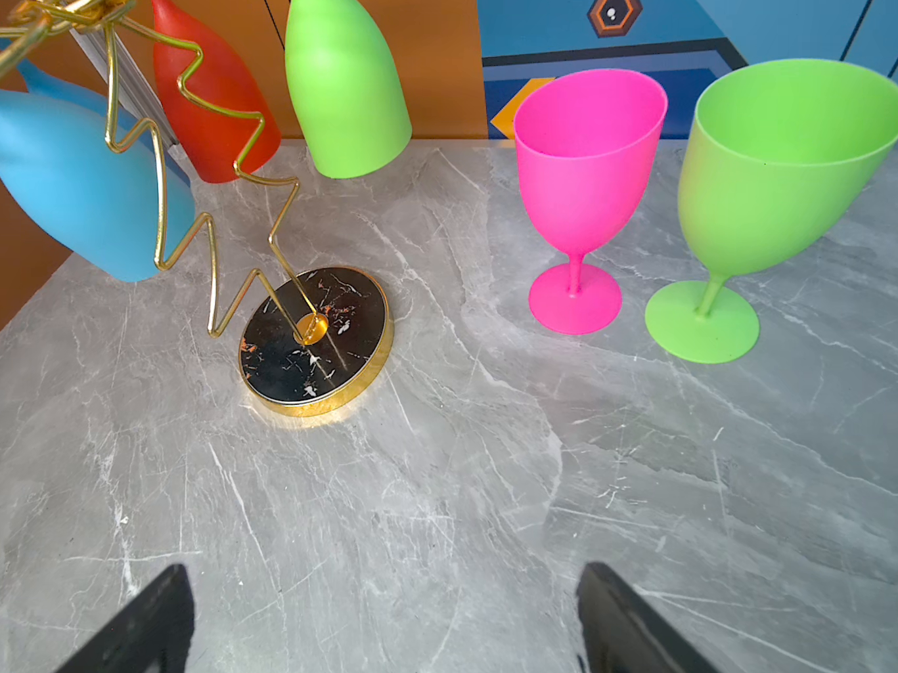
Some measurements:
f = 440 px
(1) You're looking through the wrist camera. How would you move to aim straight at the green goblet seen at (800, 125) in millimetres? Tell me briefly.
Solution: Correction is 240 millimetres to the right and 73 millimetres up.
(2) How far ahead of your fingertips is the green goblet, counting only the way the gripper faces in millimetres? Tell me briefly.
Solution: 209 millimetres or so.
